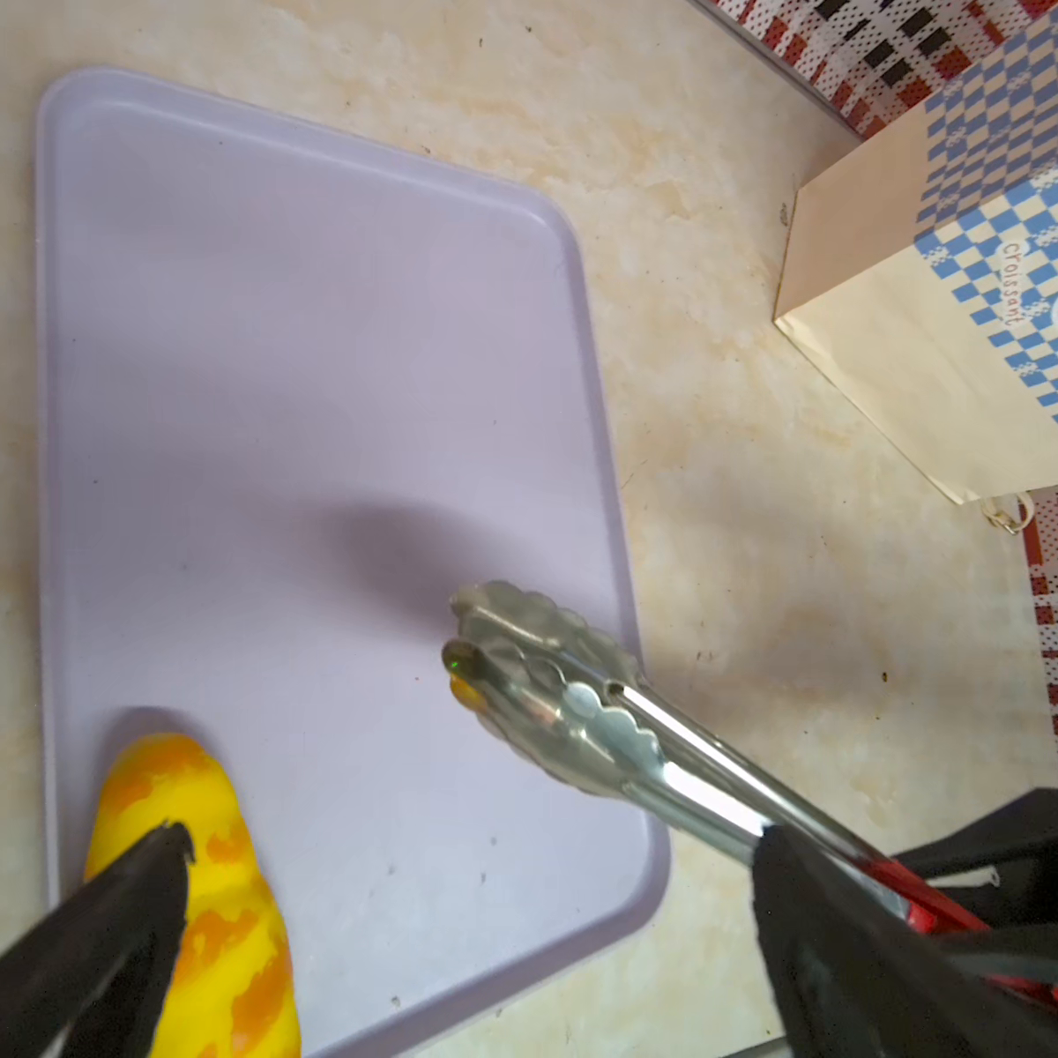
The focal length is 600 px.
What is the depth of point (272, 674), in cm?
24.1
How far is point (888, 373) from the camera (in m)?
0.463
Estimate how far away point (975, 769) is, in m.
0.496
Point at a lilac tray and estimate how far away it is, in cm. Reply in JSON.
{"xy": [326, 413], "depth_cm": 27.2}
